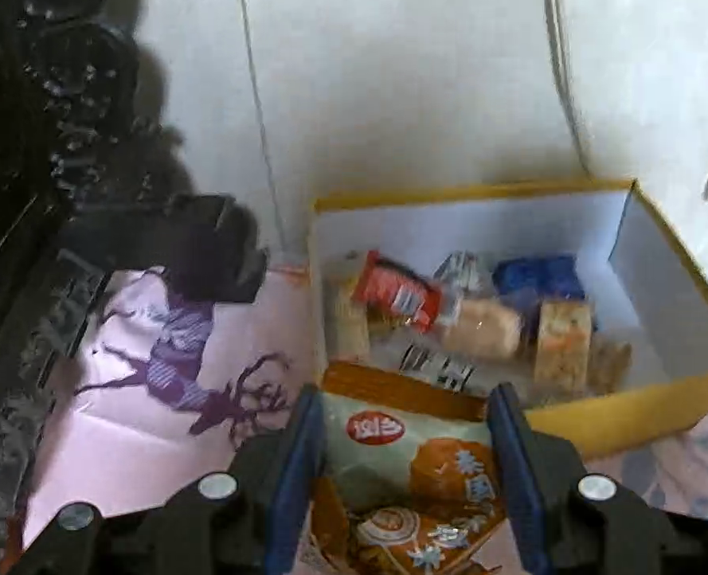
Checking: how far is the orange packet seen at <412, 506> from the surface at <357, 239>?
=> around 37.4 cm
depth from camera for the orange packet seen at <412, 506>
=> around 9.8 cm
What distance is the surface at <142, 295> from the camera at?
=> around 50.9 cm
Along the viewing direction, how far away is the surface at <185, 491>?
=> around 7.7 cm
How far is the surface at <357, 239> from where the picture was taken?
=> around 46.0 cm
